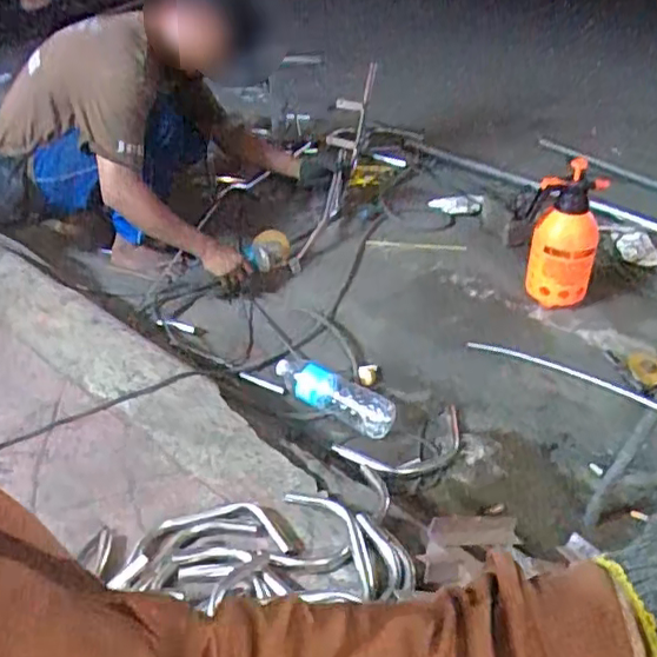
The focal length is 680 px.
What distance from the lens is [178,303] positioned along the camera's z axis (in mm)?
1724

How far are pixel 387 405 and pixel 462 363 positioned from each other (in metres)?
0.25

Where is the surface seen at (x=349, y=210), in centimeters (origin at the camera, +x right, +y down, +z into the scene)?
(5.9, -33.9, 195.5)

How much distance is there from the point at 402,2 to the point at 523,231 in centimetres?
62.2

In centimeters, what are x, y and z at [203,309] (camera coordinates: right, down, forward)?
(-31.5, -4.9, 171.3)

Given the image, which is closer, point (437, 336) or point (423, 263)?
point (437, 336)

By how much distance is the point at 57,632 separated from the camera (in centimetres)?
24.6

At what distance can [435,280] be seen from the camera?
5.401ft

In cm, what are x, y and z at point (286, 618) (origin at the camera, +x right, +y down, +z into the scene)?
(-1.9, 13.5, 31.8)

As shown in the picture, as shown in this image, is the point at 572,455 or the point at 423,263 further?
the point at 423,263

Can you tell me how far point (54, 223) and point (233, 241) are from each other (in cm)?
52.3

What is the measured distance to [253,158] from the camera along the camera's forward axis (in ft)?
6.33

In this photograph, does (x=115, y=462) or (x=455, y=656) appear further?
(x=115, y=462)

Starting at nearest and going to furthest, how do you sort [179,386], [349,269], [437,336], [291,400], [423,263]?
[179,386] < [291,400] < [437,336] < [423,263] < [349,269]

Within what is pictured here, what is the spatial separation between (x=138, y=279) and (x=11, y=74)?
103.9cm

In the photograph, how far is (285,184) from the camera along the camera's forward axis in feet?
6.80

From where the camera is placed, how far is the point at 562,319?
1.50 m

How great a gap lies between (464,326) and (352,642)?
1283 millimetres

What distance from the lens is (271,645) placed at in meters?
0.31

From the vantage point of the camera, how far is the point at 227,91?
96.46 inches

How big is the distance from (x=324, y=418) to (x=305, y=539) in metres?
0.41

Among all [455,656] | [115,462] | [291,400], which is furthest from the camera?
[291,400]

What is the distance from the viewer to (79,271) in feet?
6.25
